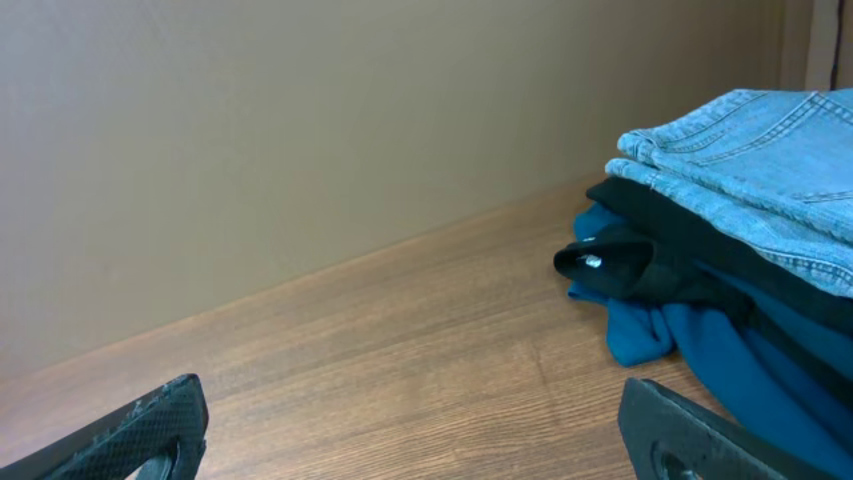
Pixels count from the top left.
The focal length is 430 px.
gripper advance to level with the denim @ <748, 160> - 303mm
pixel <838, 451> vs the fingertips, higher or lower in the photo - Lower
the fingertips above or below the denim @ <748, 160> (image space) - Below
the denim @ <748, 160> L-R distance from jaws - Right: 286mm
